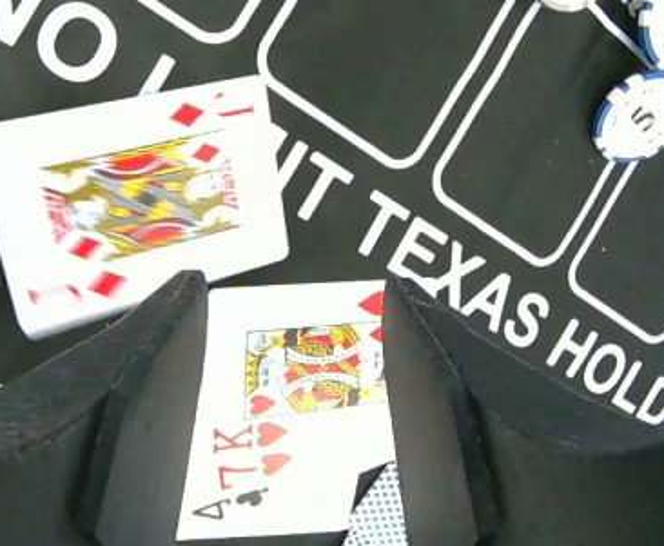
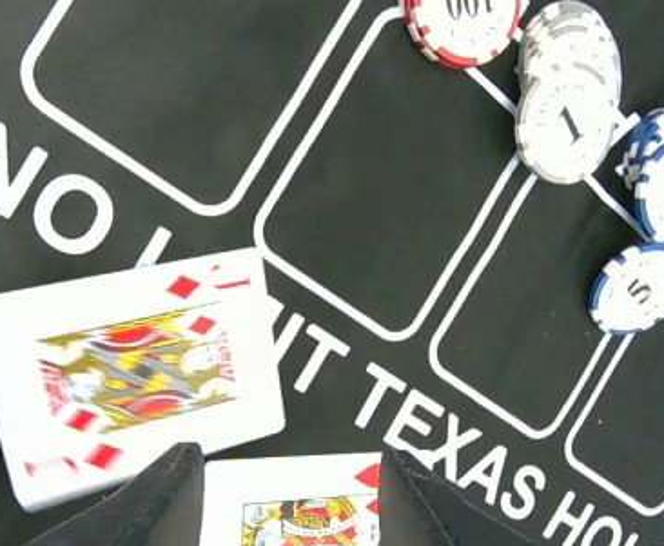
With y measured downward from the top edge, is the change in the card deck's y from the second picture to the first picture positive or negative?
negative
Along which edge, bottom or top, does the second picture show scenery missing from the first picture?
top
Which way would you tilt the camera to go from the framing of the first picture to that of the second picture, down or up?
up
